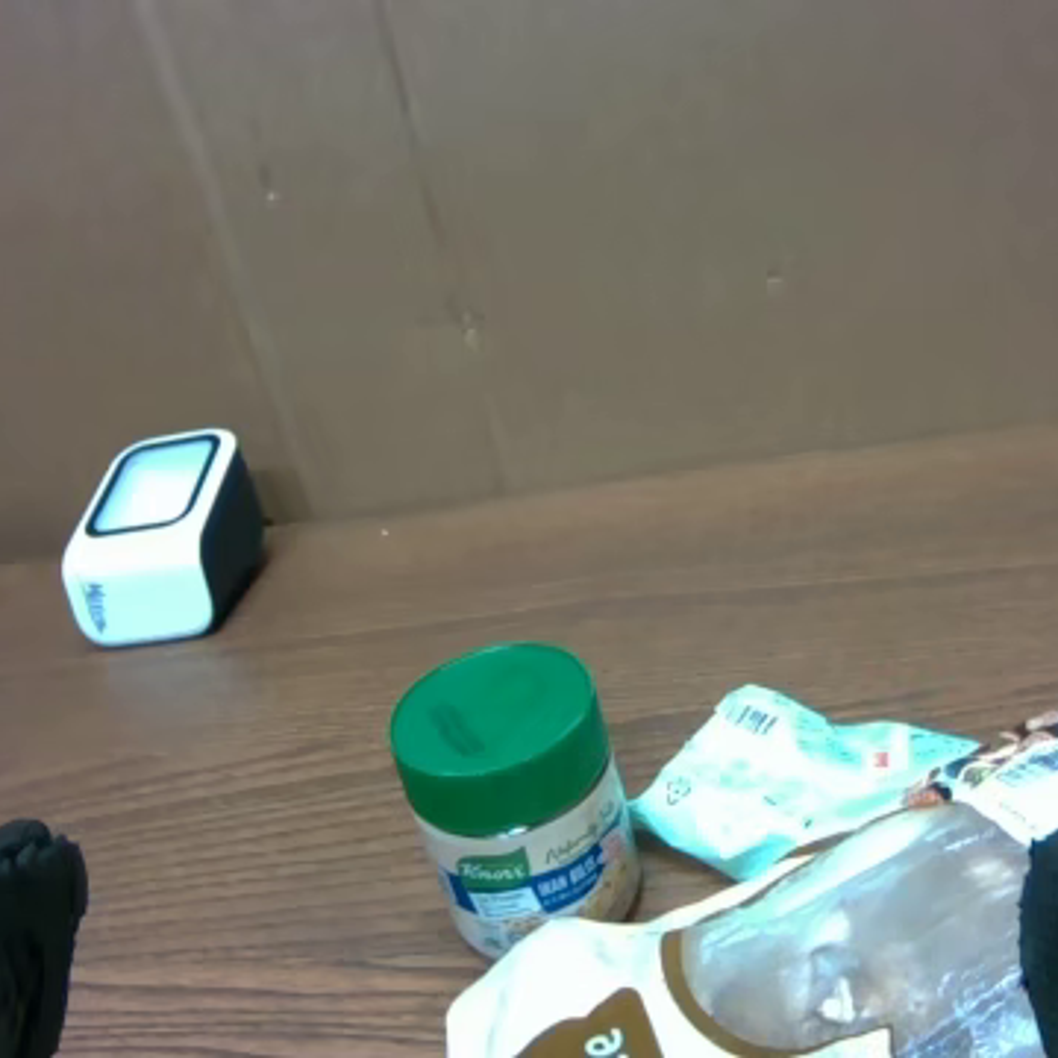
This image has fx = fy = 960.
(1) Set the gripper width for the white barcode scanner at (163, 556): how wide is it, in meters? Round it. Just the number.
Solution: 0.12
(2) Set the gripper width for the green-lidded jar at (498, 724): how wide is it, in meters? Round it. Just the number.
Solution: 0.06
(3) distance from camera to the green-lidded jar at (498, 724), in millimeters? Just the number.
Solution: 285
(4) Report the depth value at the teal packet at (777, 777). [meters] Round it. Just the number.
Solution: 0.33
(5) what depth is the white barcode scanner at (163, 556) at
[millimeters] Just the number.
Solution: 543
